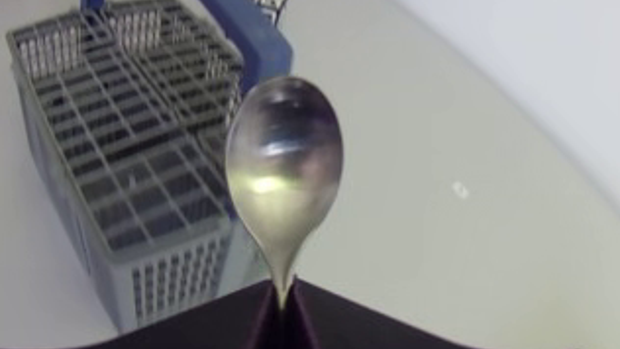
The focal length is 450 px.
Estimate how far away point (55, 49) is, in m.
0.281
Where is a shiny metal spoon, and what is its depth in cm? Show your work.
Position in the image: (287, 155)
Opposite edges: (230, 192), (336, 192)
Apparent span = 336 − 230 = 106 px
Actual span ≈ 2.7 cm
Depth = focal length × actual span / apparent span = 450 × 2.7 / 106 = 11.5 cm
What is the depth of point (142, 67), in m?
0.274
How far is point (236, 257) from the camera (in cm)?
25.1
